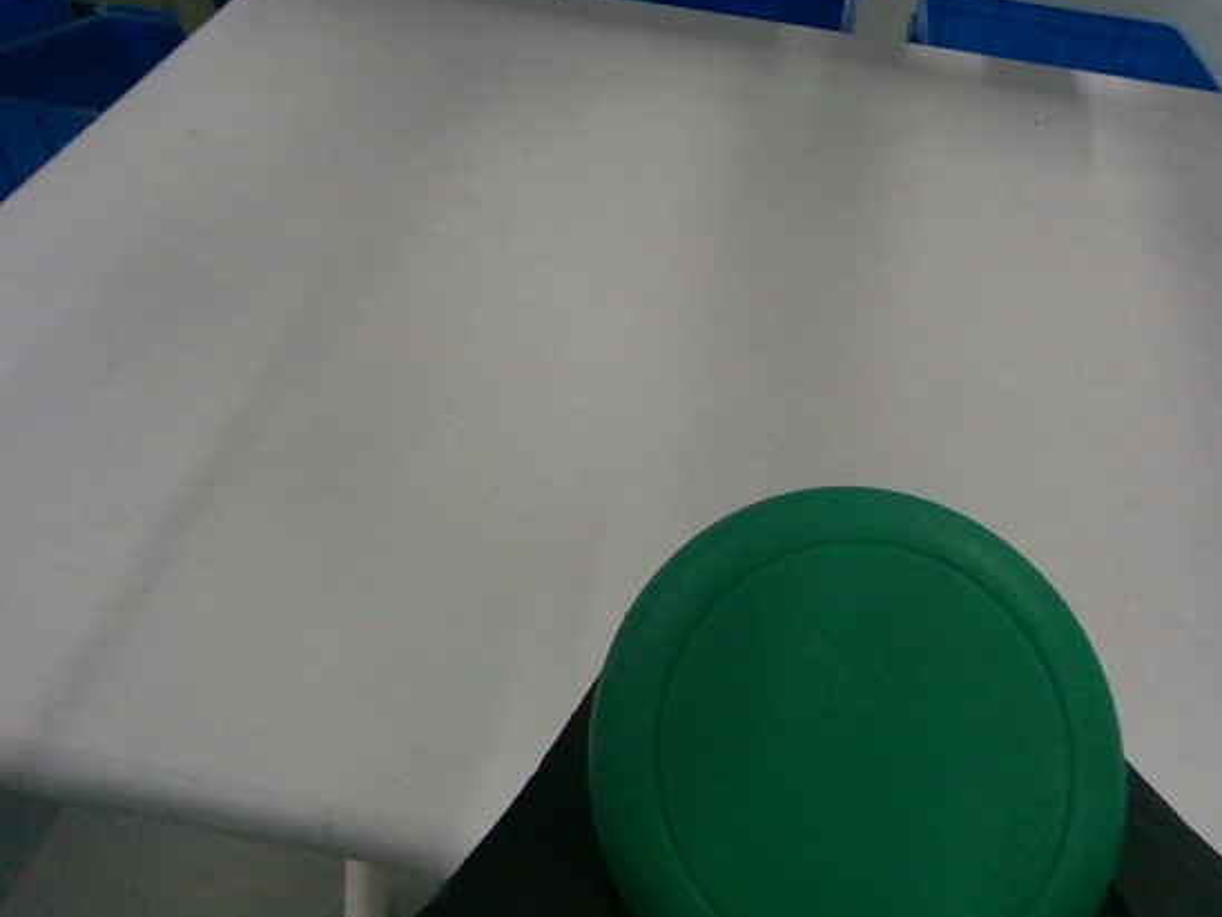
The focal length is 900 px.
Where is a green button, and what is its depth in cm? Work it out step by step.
Location: (855, 730)
Opposite edges: (596, 710), (1113, 710)
Size in pixels = 1113 - 596 = 517 px
Actual size: about 3.8 cm
Depth = focal length * actual size / size in pixels = 900 * 3.8 / 517 = 6.6 cm
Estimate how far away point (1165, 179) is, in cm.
48.2
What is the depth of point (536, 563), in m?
0.30
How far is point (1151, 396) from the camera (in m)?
0.38
